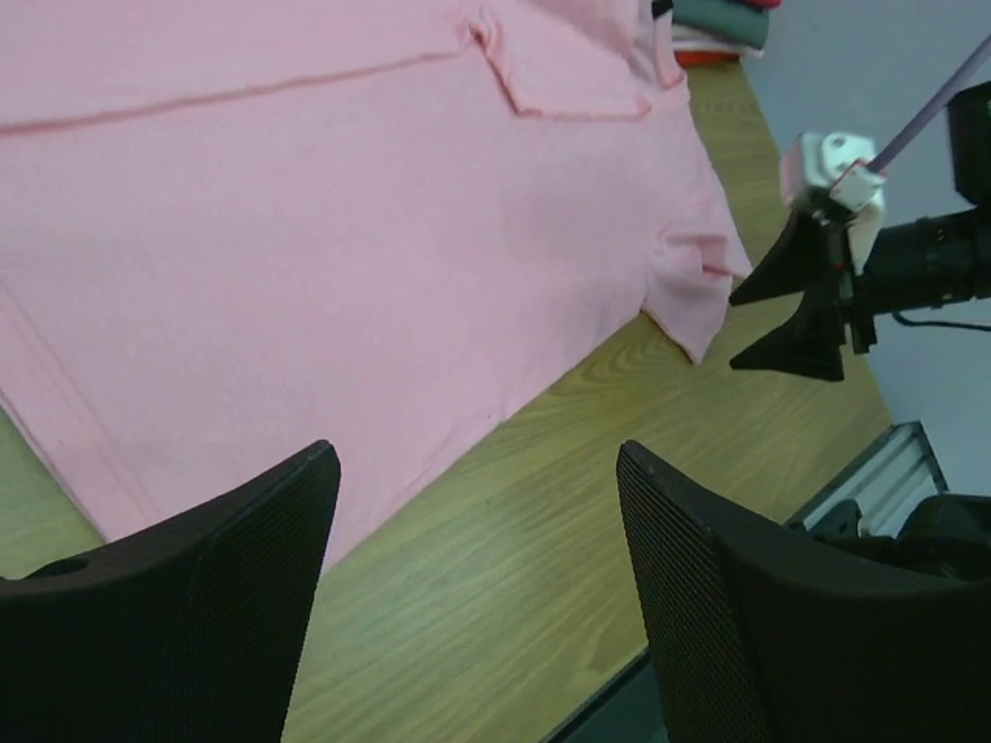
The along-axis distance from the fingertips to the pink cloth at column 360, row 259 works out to 20.5 centimetres.
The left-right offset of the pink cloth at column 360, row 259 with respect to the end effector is 7.7 centimetres to the left.
